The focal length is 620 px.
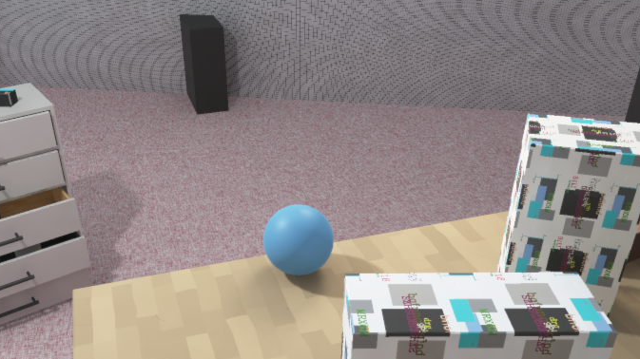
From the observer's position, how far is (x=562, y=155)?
0.479 m

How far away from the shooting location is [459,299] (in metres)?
0.424

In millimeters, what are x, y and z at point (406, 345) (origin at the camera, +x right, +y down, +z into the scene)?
(55, 106, 398)

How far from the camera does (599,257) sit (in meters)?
0.510

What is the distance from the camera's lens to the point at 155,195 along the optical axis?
2510 mm

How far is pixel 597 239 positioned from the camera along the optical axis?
1.652 ft

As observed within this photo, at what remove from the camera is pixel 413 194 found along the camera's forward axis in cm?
255.1

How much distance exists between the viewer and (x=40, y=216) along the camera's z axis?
171.5cm

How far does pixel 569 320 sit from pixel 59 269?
1673 millimetres

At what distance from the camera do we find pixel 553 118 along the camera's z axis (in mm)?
525

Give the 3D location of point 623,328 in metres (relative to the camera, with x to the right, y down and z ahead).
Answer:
(0.256, 0.126, 0.542)

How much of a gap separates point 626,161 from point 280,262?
0.952 feet

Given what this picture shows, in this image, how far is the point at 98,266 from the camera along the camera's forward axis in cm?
207.3

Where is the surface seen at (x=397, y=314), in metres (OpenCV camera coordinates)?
(0.051, 0.088, 0.409)
